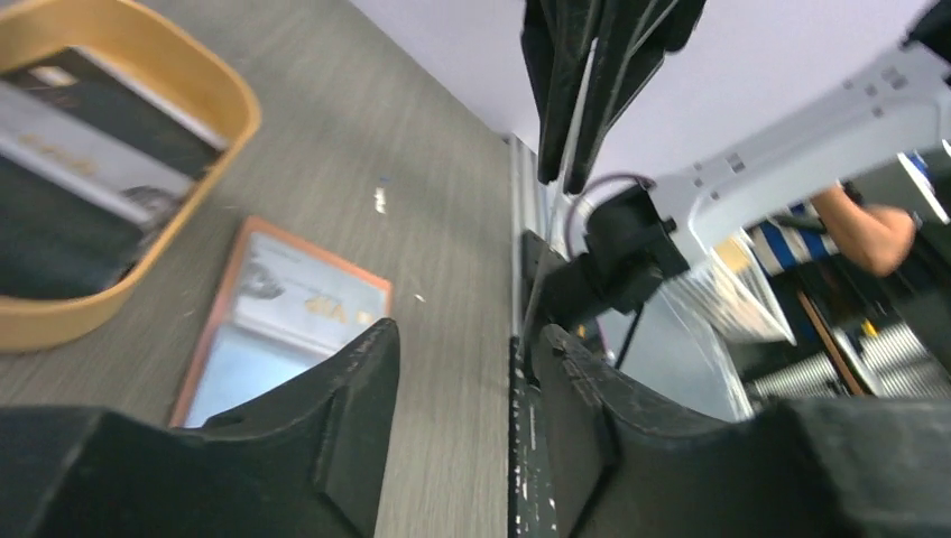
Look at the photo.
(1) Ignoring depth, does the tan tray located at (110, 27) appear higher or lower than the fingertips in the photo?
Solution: Higher
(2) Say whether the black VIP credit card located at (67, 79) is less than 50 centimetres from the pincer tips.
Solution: Yes
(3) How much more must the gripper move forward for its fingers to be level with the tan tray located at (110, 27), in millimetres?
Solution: ~184 millimetres
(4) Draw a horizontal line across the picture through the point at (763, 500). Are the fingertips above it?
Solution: Yes
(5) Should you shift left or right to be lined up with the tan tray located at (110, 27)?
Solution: Left
